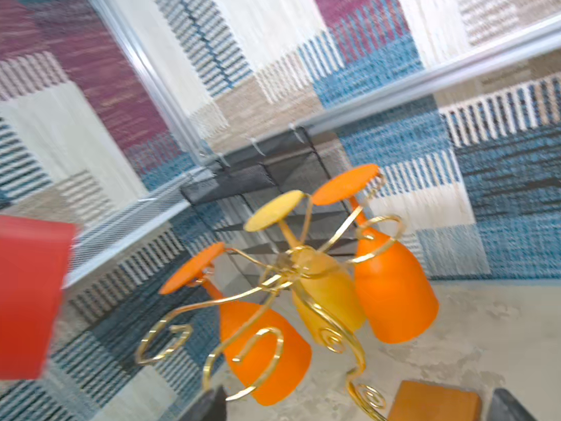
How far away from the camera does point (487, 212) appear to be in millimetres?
555

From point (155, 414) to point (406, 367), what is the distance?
23.82 inches

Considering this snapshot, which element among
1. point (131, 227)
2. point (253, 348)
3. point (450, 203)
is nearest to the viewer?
point (253, 348)

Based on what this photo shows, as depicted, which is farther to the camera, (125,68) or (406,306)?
(125,68)

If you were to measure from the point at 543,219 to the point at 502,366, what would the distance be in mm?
235

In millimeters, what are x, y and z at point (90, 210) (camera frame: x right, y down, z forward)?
(-384, 2, 834)

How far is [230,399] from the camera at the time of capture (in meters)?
0.41

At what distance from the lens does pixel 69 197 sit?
81.6 centimetres

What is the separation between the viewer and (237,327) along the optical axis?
38.1 centimetres

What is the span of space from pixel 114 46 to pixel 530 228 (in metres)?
0.96

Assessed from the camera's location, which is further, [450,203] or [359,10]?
[450,203]

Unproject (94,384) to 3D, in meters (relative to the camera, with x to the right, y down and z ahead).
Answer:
(-0.365, 0.332, 0.800)

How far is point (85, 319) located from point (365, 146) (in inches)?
25.92

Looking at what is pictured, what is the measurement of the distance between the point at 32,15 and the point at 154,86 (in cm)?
23.2

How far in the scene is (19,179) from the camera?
770 millimetres

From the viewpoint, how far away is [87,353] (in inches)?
31.47

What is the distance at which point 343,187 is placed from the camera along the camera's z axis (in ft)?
1.12

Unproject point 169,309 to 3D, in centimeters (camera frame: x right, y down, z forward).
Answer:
(-25.2, 22.4, 90.5)

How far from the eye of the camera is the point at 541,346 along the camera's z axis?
42.6cm

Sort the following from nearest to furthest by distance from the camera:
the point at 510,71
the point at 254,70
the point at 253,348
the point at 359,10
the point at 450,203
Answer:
1. the point at 253,348
2. the point at 510,71
3. the point at 359,10
4. the point at 450,203
5. the point at 254,70

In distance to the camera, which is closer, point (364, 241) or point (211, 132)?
point (364, 241)

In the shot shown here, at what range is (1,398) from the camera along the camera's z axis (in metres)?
0.72

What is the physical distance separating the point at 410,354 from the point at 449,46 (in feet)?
1.53
